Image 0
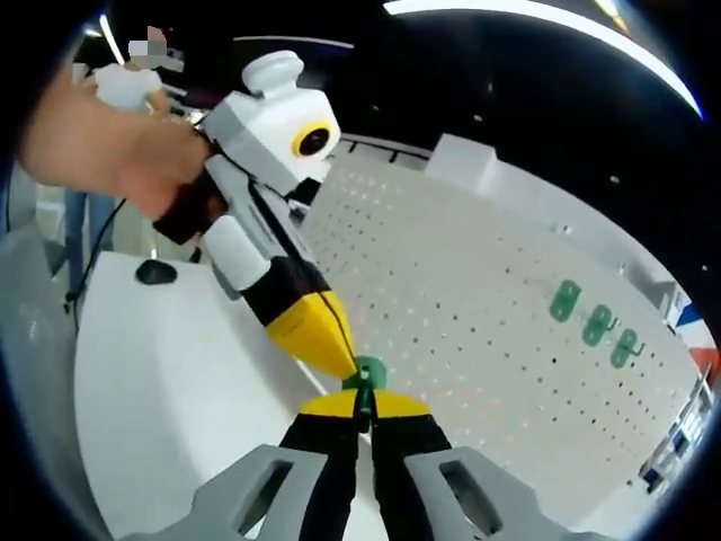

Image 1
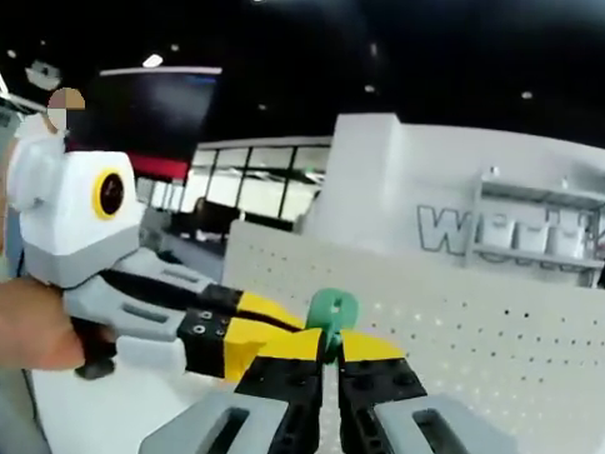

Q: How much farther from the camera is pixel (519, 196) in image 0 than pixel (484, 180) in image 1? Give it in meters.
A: 0.464 metres.
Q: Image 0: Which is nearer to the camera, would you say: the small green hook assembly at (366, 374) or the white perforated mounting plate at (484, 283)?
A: The small green hook assembly.
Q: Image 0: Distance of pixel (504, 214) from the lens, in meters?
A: 0.232 metres.
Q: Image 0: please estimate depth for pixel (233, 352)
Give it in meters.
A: 0.337 metres.
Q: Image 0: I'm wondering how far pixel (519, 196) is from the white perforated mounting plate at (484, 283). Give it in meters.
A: 2.711 metres.
